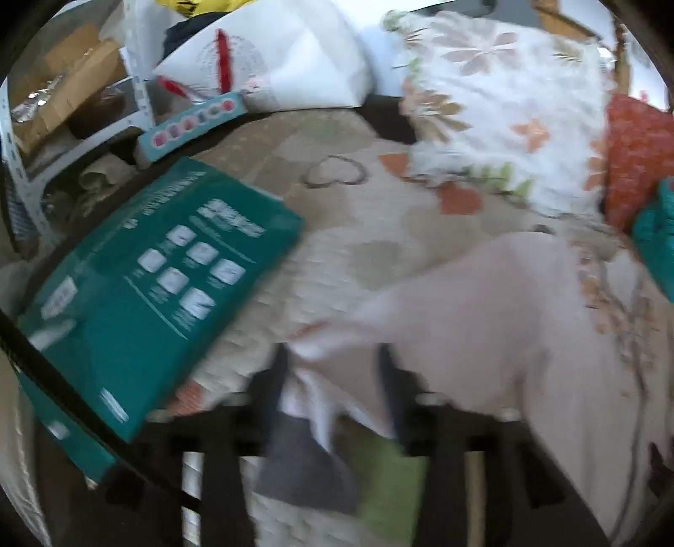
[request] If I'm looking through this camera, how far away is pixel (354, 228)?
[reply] ~0.328 metres
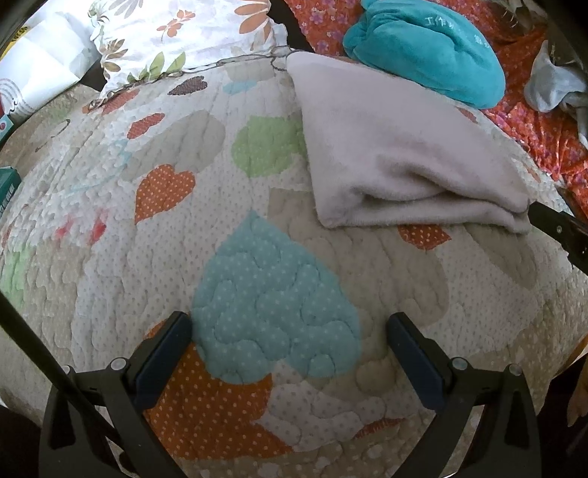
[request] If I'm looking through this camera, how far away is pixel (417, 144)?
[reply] ~0.131 metres
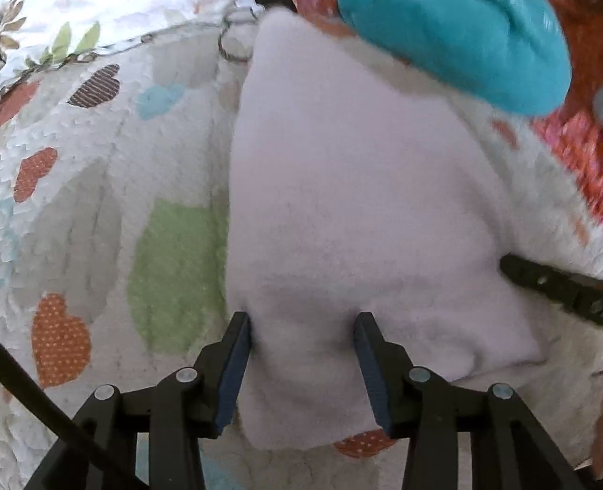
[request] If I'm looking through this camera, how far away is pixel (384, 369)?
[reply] ~0.080 metres
